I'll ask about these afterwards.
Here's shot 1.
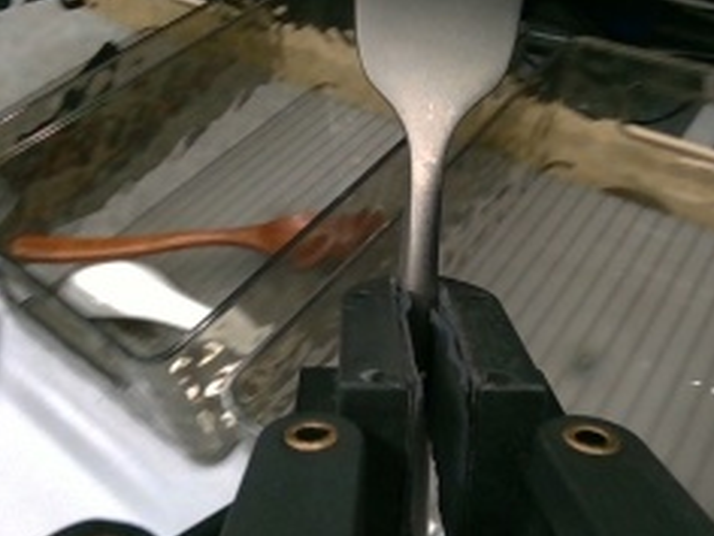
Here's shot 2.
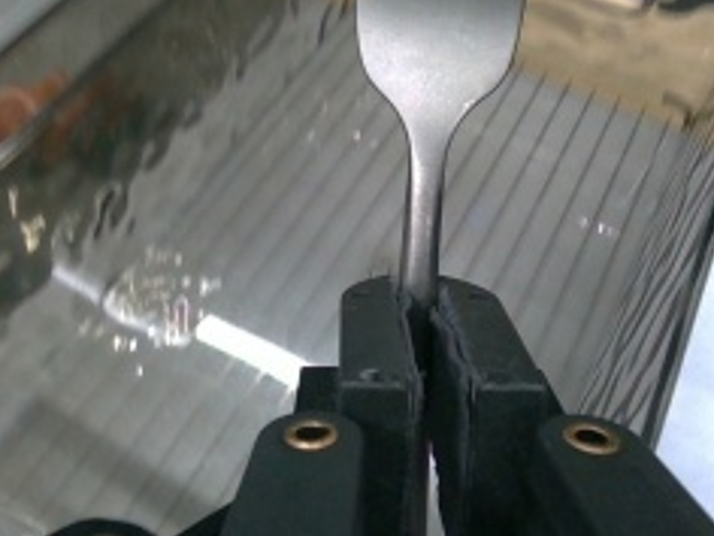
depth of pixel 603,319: 21.5 centimeters
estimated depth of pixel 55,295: 20.4 centimeters
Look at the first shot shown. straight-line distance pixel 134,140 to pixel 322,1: 14.5 centimeters
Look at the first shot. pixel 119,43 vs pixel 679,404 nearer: pixel 679,404
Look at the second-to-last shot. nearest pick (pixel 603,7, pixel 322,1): pixel 322,1
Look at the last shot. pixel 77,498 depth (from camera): 18.5 centimeters
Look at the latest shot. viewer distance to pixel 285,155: 24.7 centimeters
